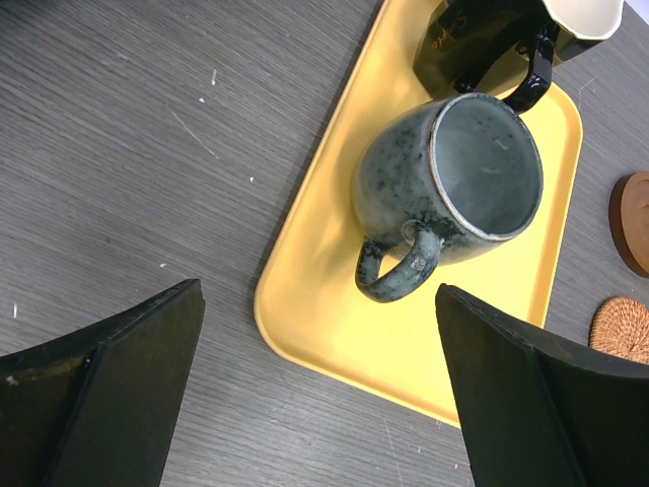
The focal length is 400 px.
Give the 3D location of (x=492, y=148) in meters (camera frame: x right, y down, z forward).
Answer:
(0.101, -0.057, 0.237)

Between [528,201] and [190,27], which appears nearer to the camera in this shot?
[528,201]

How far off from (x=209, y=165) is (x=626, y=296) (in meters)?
0.396

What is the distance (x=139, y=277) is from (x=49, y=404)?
0.157 meters

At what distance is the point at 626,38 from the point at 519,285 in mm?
339

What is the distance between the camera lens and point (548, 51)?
0.216 metres

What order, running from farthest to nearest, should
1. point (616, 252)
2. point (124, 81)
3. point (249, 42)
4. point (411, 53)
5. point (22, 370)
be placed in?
point (616, 252) > point (411, 53) > point (249, 42) > point (124, 81) > point (22, 370)

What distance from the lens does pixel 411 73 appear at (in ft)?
0.996

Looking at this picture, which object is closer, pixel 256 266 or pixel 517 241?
pixel 256 266

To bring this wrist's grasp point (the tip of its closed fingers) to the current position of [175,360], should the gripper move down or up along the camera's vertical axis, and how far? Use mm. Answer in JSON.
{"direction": "down", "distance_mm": 19}

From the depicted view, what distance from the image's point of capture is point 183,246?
22.3 cm

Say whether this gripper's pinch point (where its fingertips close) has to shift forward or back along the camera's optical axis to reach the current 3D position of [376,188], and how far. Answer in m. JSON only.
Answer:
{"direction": "forward", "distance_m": 0.069}

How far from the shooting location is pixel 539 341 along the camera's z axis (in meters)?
0.090

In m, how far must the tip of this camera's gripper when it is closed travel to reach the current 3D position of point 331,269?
0.107

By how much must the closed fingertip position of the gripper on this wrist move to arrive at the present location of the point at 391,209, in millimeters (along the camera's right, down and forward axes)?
(38, -35, 62)

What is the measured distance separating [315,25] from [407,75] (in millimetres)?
77

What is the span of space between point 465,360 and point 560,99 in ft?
1.122

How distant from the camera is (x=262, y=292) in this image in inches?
9.21

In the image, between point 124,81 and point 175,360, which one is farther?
point 124,81

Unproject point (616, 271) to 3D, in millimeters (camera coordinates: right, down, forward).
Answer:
(279, 26, 376)

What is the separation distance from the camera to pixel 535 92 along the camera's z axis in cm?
21.3

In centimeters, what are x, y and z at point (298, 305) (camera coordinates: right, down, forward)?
(-1.6, 3.8, 24.4)

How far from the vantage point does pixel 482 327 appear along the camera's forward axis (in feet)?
0.352

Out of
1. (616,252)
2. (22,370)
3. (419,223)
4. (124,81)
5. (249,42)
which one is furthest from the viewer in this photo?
(616,252)

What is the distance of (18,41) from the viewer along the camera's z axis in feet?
0.670

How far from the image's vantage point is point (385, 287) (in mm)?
195

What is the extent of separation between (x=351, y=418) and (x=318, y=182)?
0.152 metres
